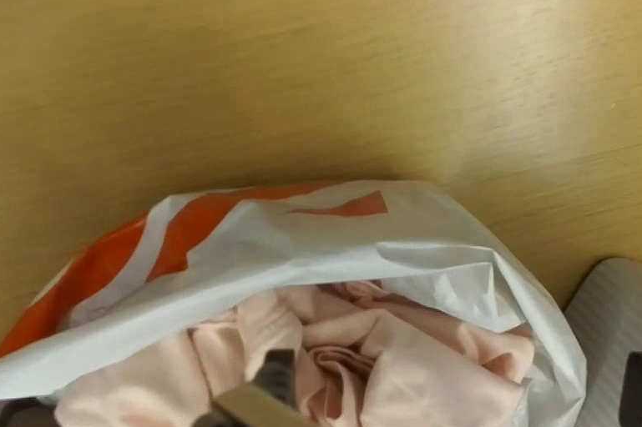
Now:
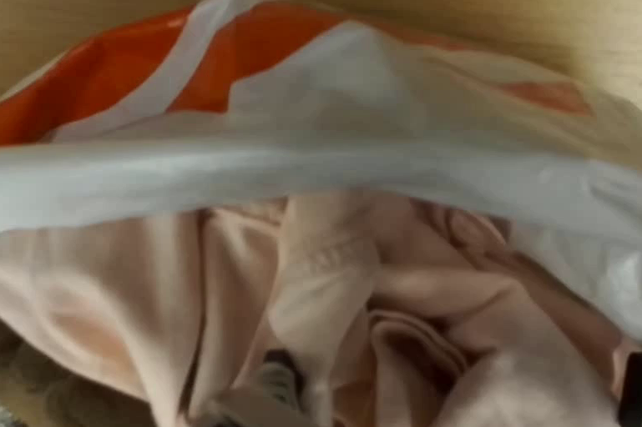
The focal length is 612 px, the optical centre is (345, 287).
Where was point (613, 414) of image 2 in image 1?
[475, 369]
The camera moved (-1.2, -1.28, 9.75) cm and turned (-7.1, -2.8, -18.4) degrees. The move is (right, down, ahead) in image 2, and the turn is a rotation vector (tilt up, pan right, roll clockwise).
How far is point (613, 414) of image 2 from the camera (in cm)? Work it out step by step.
In image 1: (475, 369)
Lens distortion: small
Without the rotation = (475, 369) rotated by (7.1, 2.8, 18.4) degrees = (484, 336)
Disparity in x = 484 − 613 = -129 px
Pixels from centre = 484 − 345 = 139 px
Depth = (focal length × move right − pixels from centre × move ahead) / disparity = (612 × (-1.2) − 139 × 9.75) / (-129) = (-734.4 − 1355.25) / (-129) = -2089.65 / (-129) = 16.2 cm
